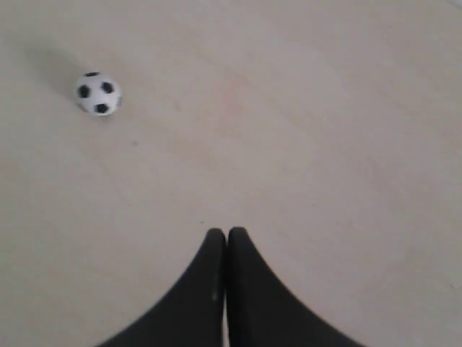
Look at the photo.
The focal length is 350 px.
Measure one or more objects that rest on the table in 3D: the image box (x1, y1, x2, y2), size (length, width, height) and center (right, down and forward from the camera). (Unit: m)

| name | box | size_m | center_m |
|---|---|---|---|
| black and white ball | [75, 72, 122, 116] | [0.033, 0.030, 0.035] | [-0.107, -0.061, 0.294] |

